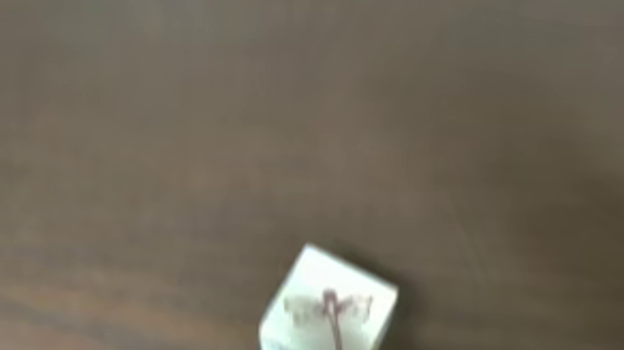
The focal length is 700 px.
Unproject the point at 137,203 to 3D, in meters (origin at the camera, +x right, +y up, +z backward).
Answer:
(-0.063, -0.010, -0.251)

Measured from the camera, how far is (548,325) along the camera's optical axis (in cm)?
23.1

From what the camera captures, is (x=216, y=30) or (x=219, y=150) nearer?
(x=219, y=150)

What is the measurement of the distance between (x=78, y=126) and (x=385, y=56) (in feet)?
0.42

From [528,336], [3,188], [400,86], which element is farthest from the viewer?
[400,86]

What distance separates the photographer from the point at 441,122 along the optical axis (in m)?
0.27

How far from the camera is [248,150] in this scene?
0.862 ft

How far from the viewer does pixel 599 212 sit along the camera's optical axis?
25.2 centimetres

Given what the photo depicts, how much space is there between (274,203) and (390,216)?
0.04 metres

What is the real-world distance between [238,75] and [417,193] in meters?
0.09

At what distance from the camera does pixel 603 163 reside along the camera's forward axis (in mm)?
263

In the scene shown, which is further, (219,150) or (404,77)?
(404,77)

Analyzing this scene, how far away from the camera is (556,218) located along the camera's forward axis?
0.25 meters

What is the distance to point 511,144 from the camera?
10.50 inches

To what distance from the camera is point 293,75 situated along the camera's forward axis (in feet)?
0.93

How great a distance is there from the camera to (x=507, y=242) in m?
0.24

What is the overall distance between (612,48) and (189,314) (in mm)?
205

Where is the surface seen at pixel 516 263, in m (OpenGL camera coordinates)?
(0.070, -0.030, -0.242)

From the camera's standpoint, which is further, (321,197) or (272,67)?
(272,67)

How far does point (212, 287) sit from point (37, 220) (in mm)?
69

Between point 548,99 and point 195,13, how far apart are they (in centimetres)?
15.3

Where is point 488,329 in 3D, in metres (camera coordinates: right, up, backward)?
(0.057, -0.050, -0.230)

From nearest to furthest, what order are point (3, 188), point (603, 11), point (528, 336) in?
point (528, 336), point (3, 188), point (603, 11)
